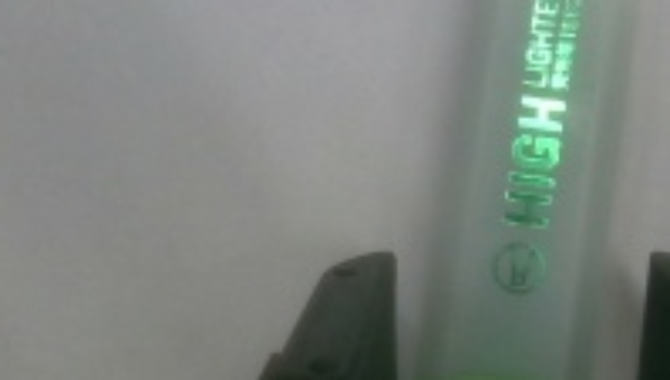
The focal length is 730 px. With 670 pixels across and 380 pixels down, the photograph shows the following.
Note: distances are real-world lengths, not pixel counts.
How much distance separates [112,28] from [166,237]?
0.129ft

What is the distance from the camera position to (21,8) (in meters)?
0.143

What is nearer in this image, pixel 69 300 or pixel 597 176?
pixel 597 176

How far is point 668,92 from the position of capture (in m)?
0.114

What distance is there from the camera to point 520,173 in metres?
0.102

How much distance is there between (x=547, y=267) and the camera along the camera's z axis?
98 mm

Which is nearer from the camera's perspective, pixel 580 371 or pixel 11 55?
pixel 580 371

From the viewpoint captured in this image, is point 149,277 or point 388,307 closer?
point 388,307

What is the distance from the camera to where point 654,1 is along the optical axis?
0.389 feet

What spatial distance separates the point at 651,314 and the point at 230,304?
66 millimetres

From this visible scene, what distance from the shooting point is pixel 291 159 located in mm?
125

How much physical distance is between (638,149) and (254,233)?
0.064m

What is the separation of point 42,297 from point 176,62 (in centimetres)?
4.5

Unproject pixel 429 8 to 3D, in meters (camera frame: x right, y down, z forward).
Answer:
(0.016, -0.031, 0.127)

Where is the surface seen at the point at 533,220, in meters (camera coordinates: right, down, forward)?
(0.028, 0.004, 0.100)

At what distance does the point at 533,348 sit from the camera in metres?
0.096

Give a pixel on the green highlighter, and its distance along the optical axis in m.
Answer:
(516, 294), 0.098 m

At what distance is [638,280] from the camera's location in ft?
0.354
